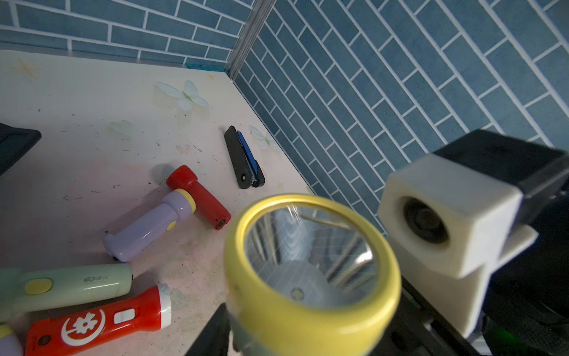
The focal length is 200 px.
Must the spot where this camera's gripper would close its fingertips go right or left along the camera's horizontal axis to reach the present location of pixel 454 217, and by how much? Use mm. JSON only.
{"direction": "right", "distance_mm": 54}

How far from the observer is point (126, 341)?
0.766ft

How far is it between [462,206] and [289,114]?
63.7cm

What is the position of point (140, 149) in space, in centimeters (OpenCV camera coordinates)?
(-24.3, -6.8, 35.0)

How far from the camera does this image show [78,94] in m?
0.328

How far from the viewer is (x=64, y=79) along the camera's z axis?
326 mm

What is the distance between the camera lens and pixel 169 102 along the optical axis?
0.441 meters

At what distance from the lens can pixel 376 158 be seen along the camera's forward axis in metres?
0.568

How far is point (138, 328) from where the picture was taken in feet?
0.728

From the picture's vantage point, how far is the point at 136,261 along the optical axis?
10.79 inches

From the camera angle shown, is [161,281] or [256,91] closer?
[161,281]

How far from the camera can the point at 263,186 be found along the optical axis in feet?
1.655

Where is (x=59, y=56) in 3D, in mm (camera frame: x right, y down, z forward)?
(-372, -215, 339)

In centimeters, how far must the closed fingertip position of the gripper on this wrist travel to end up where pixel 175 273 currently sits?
26.1

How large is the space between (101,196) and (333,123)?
552 millimetres

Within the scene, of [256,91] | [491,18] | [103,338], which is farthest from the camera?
[256,91]

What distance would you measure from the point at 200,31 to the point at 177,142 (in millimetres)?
314

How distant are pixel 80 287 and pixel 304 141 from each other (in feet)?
1.937

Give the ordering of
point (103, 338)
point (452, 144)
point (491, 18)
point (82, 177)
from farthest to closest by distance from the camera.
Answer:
1. point (491, 18)
2. point (82, 177)
3. point (103, 338)
4. point (452, 144)

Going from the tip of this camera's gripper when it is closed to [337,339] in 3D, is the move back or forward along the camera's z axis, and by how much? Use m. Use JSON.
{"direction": "back", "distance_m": 0.046}

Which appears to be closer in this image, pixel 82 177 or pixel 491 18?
pixel 82 177

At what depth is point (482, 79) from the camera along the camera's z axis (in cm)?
40.6

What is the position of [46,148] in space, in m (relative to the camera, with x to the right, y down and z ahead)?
(-0.314, -0.055, 0.270)

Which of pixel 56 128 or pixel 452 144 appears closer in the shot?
pixel 452 144

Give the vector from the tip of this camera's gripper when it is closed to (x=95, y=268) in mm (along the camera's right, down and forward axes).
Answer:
(-204, 30, 126)

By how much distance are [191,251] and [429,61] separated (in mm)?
603

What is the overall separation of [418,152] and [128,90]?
674 millimetres
